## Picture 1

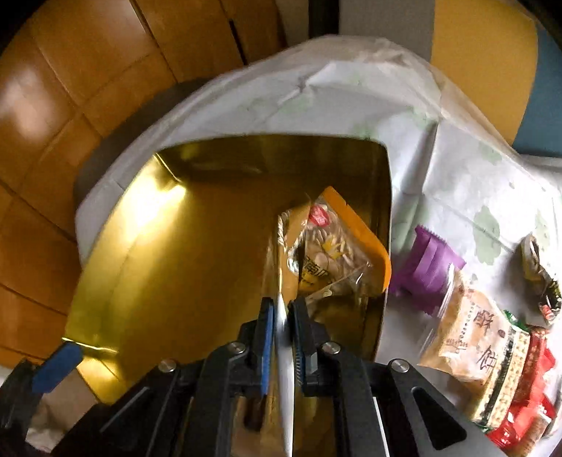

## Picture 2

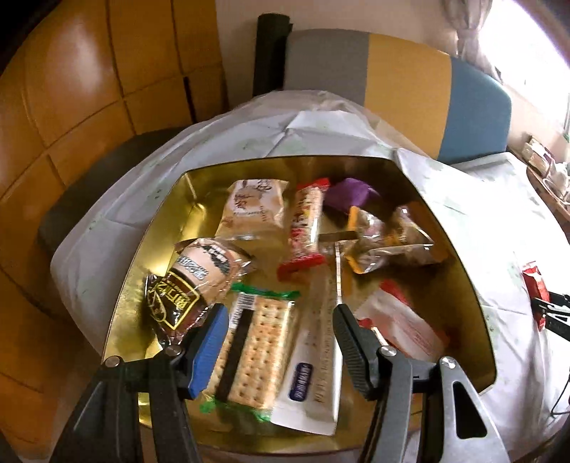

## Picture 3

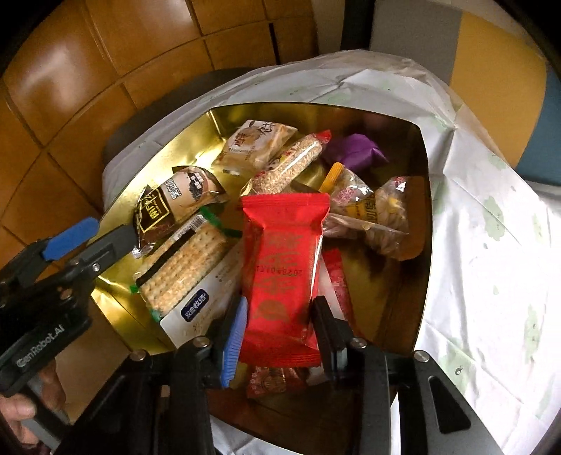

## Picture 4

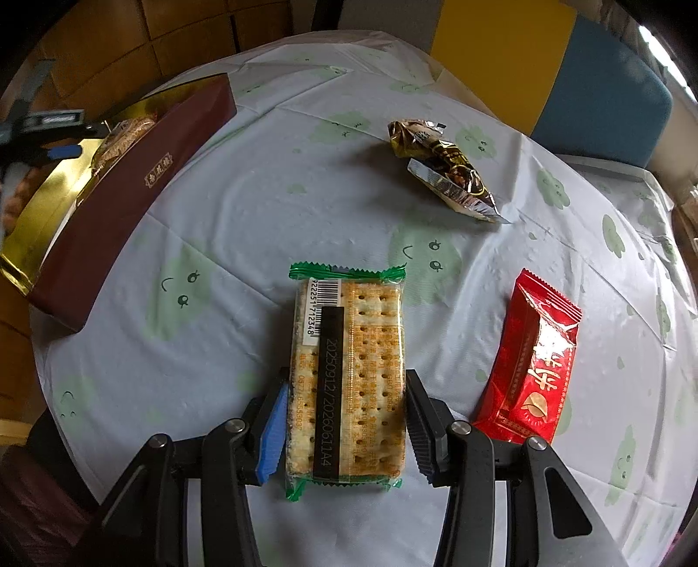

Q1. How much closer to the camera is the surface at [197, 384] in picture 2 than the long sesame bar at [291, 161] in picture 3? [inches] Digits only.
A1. 4.5

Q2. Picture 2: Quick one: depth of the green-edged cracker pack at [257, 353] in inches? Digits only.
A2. 5.4

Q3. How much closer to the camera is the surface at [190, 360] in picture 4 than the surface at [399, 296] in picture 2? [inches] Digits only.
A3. 1.7

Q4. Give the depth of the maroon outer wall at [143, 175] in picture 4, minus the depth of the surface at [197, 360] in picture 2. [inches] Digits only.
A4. 2.6

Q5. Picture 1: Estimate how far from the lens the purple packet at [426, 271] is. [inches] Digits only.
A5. 4.9

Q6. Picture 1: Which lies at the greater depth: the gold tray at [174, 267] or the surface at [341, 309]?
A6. gold tray at [174, 267]

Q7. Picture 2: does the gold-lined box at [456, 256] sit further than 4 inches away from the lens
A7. Yep.

